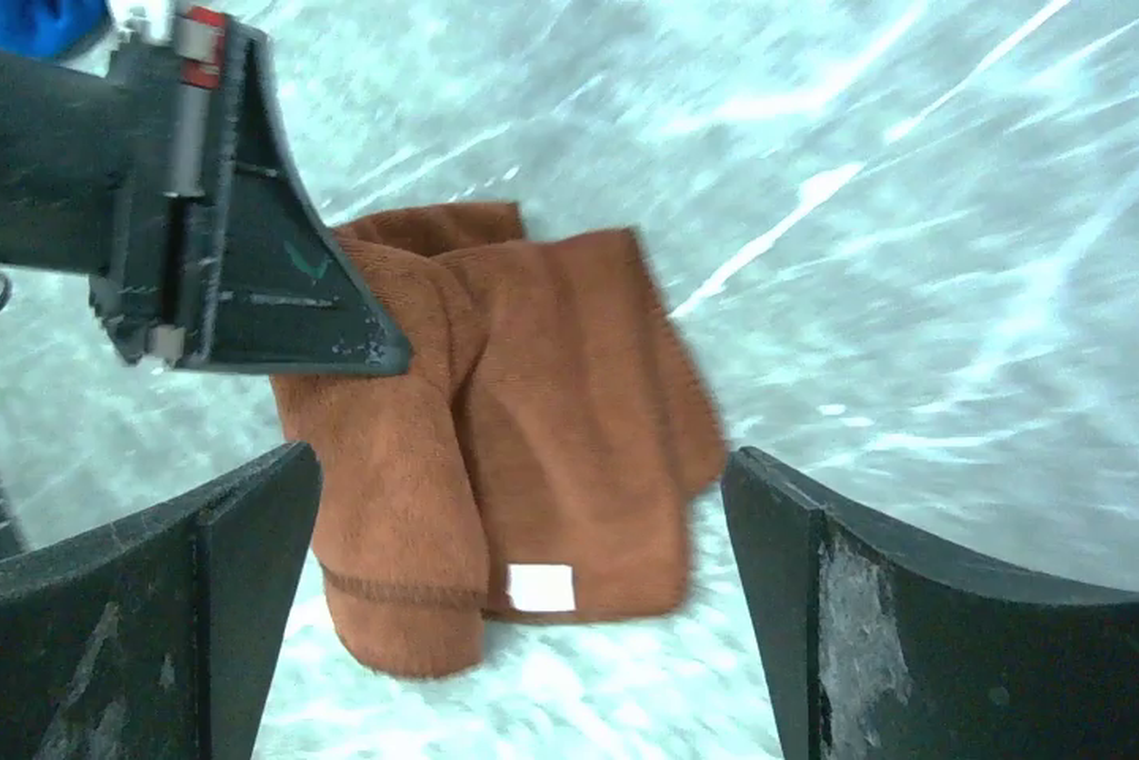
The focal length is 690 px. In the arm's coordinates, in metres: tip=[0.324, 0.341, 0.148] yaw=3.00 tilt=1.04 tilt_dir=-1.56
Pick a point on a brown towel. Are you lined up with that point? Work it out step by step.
Brown towel: pixel (527, 455)
Spot straight below the gripper: (622, 471)
Gap right in the image: about -0.037 m
Gap up in the image: about 0.007 m
Image right, in the arm's axes = (cos(yaw), sin(yaw)) = (cos(3.00), sin(3.00)) = (-0.990, 0.141)
Image up, in the arm's axes = (-sin(yaw), cos(yaw)) = (-0.141, -0.990)
Move = gap right * image right + gap up * image up = -0.037 * (-0.990, 0.141) + 0.007 * (-0.141, -0.990) = (0.036, -0.012) m
New position = tip + move = (0.324, 0.341) + (0.036, -0.012) = (0.360, 0.329) m
Length of the move = sqrt(0.036^2 + (-0.012)^2) = 0.038 m
Lined up (within 0.02 m)? 0.038 >= 0.02, so no
